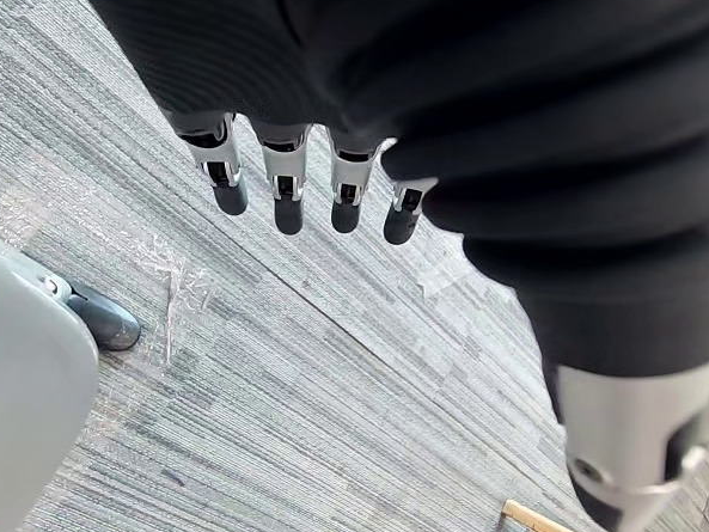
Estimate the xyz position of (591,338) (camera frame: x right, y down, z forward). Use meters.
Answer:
(0.044, 0.014, 0.067)

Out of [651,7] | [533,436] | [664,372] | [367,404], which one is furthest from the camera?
[533,436]

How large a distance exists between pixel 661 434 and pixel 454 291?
0.75 meters

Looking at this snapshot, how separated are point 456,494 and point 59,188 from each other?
90.9cm

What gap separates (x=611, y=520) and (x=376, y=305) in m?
0.62

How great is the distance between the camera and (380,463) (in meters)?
0.69

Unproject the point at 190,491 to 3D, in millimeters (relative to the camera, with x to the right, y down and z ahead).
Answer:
(-251, 348, 549)

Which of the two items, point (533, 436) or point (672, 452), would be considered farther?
point (533, 436)

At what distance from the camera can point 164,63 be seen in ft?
0.24

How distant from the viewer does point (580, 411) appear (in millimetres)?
78

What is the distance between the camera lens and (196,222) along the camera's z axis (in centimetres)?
59.0

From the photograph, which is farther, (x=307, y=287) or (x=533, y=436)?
(x=533, y=436)

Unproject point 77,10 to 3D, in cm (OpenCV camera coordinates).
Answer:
(-39.9, -36.7, 53.8)

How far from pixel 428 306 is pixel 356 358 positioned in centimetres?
19.5

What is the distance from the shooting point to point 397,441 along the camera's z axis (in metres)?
0.71

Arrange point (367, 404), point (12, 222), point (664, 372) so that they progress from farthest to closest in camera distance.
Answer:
point (367, 404) → point (12, 222) → point (664, 372)

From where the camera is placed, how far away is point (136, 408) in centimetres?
53.2

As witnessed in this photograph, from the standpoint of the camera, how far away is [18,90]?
50.6cm

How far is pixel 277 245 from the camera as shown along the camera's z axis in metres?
0.64

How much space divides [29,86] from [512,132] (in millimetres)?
694

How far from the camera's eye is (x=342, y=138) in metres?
0.13

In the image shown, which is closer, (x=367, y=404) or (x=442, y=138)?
(x=442, y=138)

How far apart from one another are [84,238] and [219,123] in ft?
1.78
